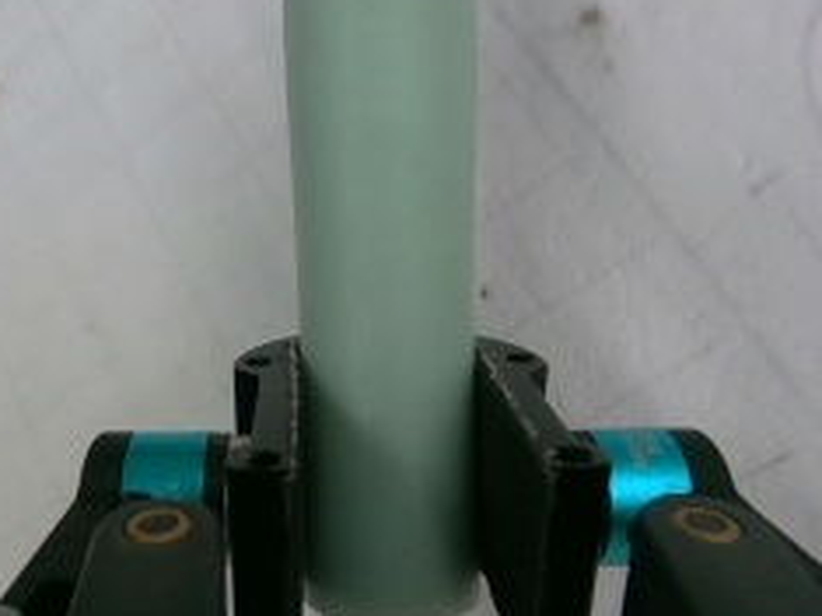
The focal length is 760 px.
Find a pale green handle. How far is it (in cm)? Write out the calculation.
Pixel: (379, 8)
Edge pixels: (302, 288), (470, 288)
Apparent size = 470 - 302 = 168 px
Physical size ≈ 2.0 cm
Distance = focal length · physical size / apparent size = 760 · 2.0 / 168 = 9.0 cm
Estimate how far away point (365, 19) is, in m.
0.08
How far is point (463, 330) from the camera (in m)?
0.09
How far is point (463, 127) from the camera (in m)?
0.09
